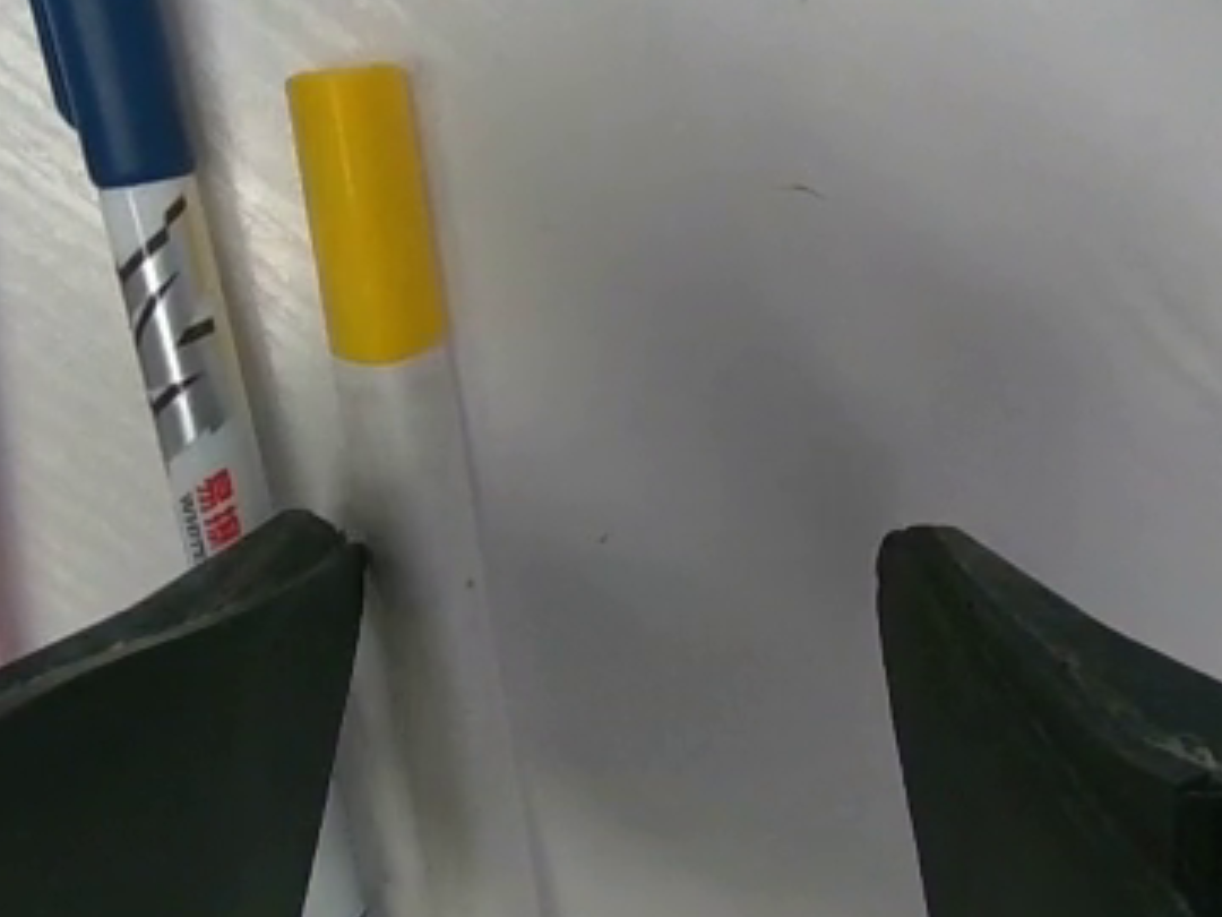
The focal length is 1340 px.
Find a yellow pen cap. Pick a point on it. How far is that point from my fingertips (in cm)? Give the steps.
Where the fingertips would meet: pixel (613, 551), depth ≈ 14.9 cm
Yellow pen cap: pixel (361, 171), depth ≈ 13.7 cm
Ahead = object depth - fingertip depth = 13.7 - 14.9 = -1.2 cm
Right of the fingertips ≈ -2.6 cm
Down from the fingertips ≈ -4.0 cm
Distance = √(ahead² + right² + down²) = √((-1.2)² + (-2.6)² + (-4.0)²) = 4.9 cm
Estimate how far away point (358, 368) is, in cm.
14.2
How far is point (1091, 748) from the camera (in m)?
0.083
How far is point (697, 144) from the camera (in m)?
0.143
